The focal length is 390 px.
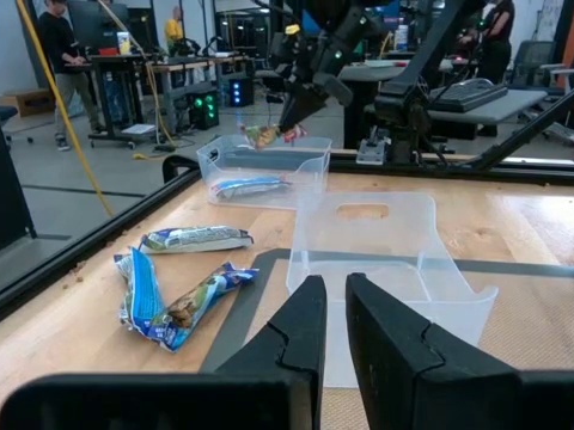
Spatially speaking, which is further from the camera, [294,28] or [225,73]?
[225,73]

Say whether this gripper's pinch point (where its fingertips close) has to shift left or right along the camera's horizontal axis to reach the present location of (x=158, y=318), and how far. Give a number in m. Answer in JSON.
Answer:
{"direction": "left", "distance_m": 0.121}

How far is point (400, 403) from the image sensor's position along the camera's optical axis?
66mm

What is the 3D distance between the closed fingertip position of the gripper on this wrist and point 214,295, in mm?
279

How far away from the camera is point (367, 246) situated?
458 millimetres

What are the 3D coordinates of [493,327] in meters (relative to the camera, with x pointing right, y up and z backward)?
(0.183, -0.100, -0.336)

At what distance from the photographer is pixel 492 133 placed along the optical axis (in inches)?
37.36

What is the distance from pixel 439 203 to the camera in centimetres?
60.1

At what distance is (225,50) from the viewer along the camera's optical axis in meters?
4.959

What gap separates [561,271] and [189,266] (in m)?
0.413

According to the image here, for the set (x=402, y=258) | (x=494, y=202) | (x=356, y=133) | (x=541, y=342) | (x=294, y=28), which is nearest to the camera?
(x=541, y=342)

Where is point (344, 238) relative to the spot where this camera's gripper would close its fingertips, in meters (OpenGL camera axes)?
(0.056, -0.008, -0.350)

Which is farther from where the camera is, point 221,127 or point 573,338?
point 221,127

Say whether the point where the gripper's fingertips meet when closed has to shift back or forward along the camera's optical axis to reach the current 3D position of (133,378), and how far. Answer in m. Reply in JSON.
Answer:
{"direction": "back", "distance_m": 0.073}

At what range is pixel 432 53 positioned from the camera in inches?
26.55

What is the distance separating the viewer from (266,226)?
1.759 feet

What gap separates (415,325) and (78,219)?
299.0 centimetres

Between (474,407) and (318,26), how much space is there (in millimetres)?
586

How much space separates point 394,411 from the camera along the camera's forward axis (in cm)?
6.9

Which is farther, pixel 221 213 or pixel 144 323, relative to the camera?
pixel 221 213

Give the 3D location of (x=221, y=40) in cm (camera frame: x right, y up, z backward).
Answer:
(-81.7, 220.2, -489.3)

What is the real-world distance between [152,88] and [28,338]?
424.6 centimetres

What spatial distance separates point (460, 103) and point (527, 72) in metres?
5.982

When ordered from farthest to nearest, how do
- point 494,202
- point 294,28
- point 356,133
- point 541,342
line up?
1. point 356,133
2. point 494,202
3. point 294,28
4. point 541,342

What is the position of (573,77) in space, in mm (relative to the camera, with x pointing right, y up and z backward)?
(3630, 1751, -4784)

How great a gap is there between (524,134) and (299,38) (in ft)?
1.419

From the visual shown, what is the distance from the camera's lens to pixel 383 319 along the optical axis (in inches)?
3.02
